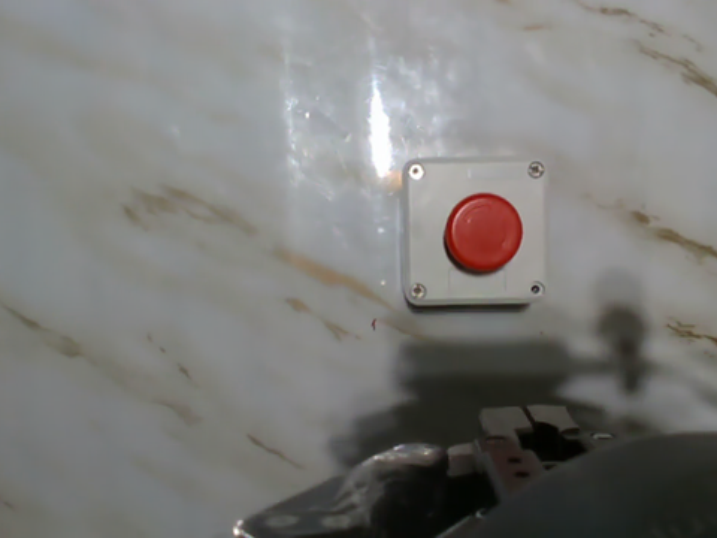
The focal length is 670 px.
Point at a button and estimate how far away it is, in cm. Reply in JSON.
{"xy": [484, 233], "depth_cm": 30.4}
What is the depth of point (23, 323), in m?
0.39
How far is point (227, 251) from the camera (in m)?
0.40
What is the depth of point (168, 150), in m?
0.39
